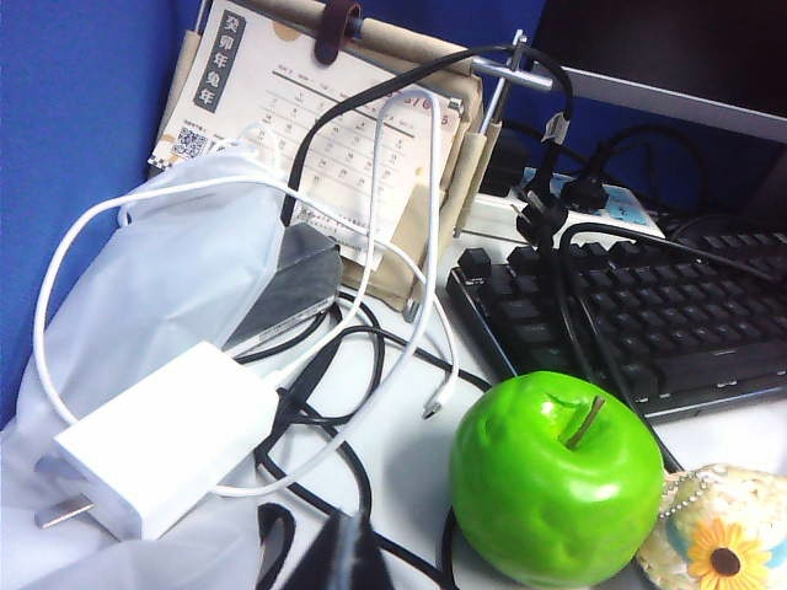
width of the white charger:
4.9 centimetres
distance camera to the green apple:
19.3 centimetres
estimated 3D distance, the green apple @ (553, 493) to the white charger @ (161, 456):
13.6 centimetres
